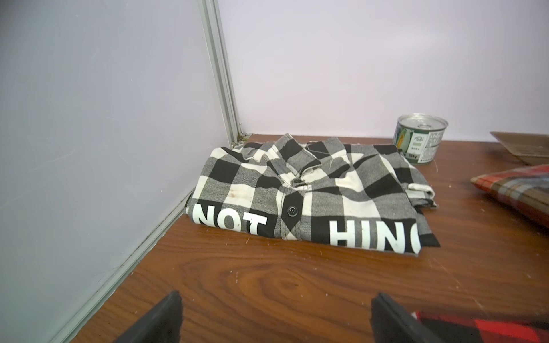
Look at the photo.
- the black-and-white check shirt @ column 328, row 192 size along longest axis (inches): 12.9
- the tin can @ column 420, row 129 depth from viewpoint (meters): 0.317
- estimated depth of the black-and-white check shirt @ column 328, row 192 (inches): 10.2
